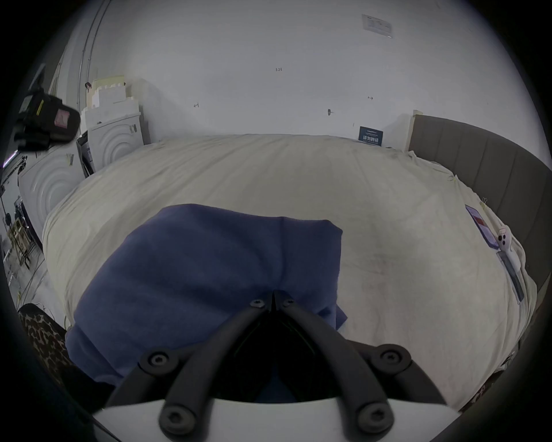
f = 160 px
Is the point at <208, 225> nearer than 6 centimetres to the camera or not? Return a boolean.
false
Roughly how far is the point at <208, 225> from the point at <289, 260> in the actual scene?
8.3 centimetres
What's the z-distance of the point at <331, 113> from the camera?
87.6 centimetres
